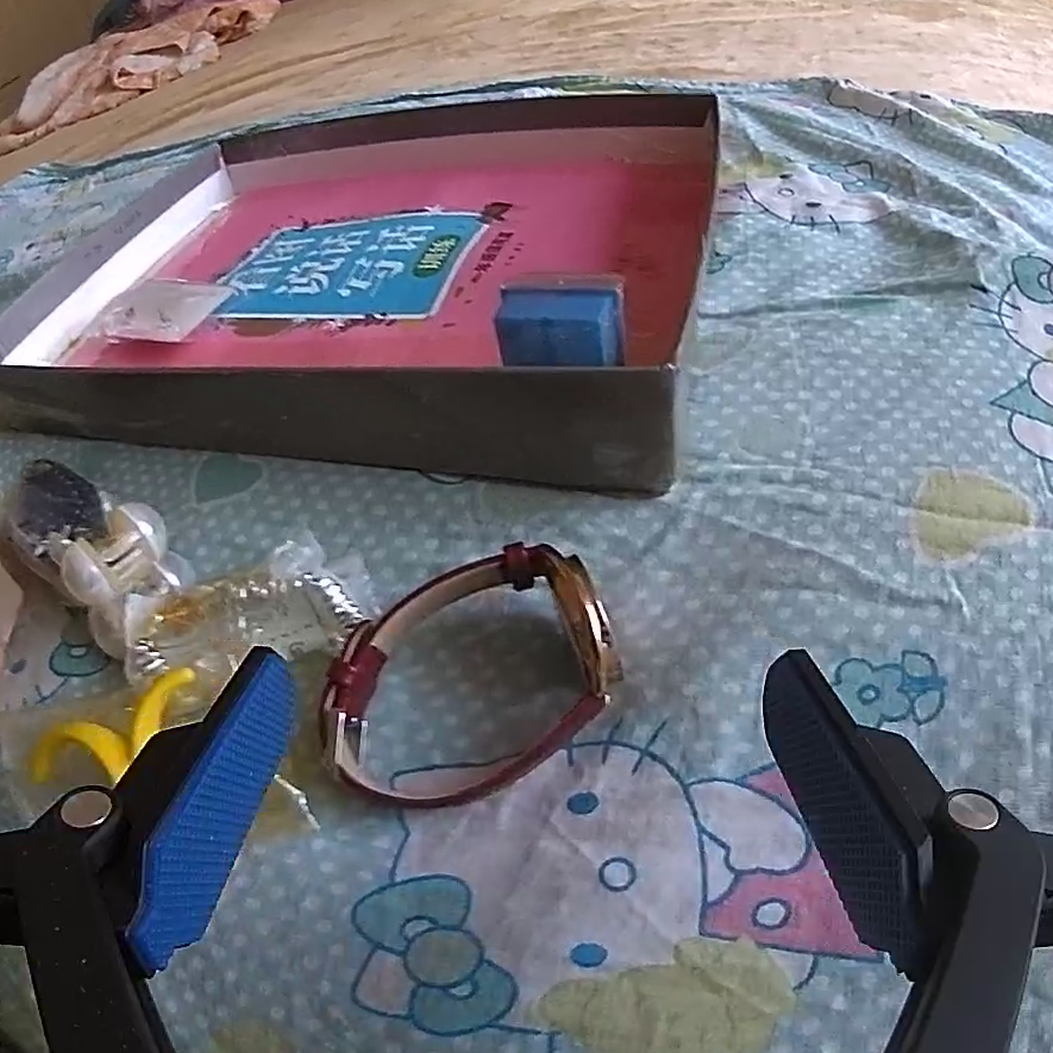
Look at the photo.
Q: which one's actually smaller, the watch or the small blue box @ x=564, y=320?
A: The small blue box
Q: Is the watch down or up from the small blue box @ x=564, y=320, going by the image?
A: Down
